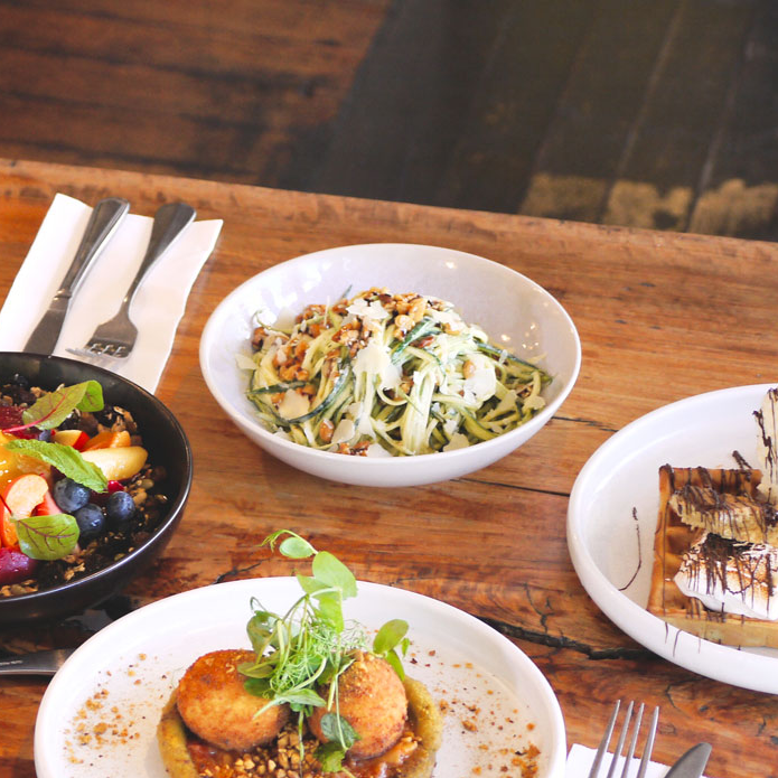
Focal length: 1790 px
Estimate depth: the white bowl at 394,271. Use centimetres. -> Roughly 111.5 centimeters.
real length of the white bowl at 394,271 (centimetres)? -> Roughly 22.8 centimeters.
